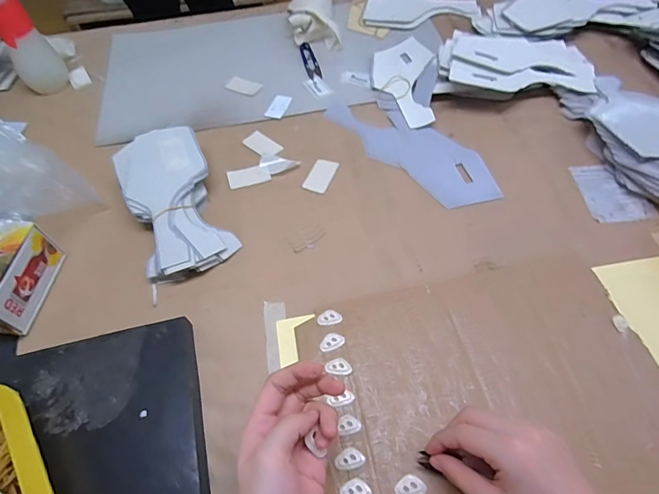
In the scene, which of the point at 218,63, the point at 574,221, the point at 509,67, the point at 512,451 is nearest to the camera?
the point at 512,451

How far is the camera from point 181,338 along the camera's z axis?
408 millimetres

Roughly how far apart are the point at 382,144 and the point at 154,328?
0.368 m

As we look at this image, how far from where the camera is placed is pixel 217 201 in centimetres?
52.6

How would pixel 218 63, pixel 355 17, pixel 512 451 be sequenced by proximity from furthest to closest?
pixel 355 17 → pixel 218 63 → pixel 512 451

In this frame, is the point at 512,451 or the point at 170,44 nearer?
the point at 512,451

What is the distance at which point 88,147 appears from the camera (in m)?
0.576

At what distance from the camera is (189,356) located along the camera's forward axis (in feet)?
1.340

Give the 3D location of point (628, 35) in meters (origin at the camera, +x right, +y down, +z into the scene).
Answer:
(0.451, -0.319, 0.653)

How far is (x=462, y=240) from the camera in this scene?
485 millimetres

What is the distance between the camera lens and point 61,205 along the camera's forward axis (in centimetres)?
46.5

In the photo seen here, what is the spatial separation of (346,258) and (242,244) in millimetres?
126

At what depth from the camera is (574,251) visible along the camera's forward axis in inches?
18.33

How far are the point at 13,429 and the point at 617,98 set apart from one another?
29.49 inches

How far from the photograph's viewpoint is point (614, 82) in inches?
22.83

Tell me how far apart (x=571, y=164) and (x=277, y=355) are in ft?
1.439

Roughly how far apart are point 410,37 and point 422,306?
1.571ft

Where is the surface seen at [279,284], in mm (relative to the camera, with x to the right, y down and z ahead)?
(-57, 43, 461)

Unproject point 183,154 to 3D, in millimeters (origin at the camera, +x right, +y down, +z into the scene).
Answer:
(-184, -115, 509)

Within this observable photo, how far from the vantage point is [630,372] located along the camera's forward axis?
0.397m

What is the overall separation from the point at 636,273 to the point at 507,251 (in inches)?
4.83

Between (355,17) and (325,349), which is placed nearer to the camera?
(325,349)

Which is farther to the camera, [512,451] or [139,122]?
[139,122]
